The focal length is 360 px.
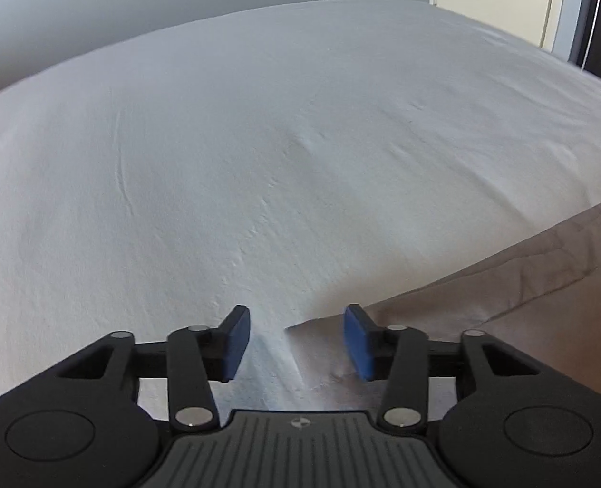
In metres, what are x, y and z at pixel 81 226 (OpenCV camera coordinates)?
(-0.201, -0.014, 0.278)

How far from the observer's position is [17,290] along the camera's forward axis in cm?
23.3

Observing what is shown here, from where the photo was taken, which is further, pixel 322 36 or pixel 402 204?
pixel 322 36

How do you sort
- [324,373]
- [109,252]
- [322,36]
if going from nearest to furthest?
[324,373]
[109,252]
[322,36]

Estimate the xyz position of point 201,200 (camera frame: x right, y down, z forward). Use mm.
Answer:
(-84, -37, 291)

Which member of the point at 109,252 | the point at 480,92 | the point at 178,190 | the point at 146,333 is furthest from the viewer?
the point at 480,92

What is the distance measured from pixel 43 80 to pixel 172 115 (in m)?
0.559

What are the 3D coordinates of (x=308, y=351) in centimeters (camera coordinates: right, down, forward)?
(0.4, 5.9, 18.6)

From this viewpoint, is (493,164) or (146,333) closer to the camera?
(146,333)

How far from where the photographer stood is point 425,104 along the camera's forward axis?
38.1 centimetres

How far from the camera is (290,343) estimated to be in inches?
7.70

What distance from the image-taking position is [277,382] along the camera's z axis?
182 mm

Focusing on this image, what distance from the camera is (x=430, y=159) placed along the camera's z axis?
0.311 meters

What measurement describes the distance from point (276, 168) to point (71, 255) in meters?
0.199

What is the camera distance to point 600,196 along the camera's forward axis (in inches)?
10.65

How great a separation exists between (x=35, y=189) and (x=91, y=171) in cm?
8.1

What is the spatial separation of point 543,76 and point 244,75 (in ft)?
1.707

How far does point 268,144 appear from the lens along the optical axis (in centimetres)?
33.8

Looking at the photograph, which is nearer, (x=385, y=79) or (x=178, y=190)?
(x=178, y=190)

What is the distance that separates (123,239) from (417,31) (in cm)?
65.6

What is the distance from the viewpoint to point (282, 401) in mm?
173

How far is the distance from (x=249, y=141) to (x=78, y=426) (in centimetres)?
32.3

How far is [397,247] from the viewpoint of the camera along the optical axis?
24.9 cm
